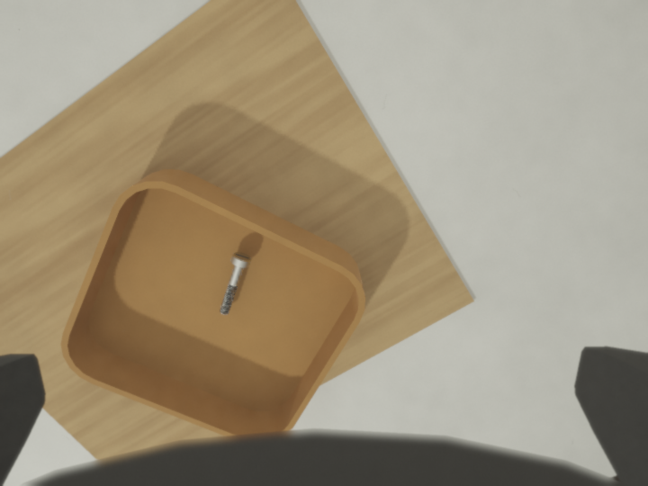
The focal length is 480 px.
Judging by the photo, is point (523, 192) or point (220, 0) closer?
point (220, 0)

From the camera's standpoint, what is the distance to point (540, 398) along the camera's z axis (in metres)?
0.329

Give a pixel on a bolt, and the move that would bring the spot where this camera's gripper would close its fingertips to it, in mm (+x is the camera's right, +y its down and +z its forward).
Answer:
(234, 280), offset (-50, -4, 184)

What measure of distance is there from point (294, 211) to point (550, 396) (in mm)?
219

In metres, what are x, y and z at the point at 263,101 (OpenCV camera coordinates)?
(-0.033, -0.076, 0.256)

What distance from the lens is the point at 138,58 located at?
0.247m

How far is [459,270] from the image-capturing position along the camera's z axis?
294 millimetres

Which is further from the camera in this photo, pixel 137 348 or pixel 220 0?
pixel 137 348

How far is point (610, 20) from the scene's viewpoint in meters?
0.246

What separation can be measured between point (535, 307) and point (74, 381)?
30.4 centimetres

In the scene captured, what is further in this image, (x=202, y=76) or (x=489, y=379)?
(x=489, y=379)

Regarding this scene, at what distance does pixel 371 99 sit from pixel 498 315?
158mm

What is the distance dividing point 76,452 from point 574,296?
0.354 metres

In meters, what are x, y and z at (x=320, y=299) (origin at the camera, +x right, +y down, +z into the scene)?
(-0.002, 0.035, 0.294)

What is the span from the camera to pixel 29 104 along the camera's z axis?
0.839 ft

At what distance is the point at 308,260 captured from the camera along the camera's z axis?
28.5cm

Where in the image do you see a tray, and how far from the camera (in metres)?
(176, 296), 0.292 metres

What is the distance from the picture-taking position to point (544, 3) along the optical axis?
0.798 ft

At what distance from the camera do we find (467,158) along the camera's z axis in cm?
27.0
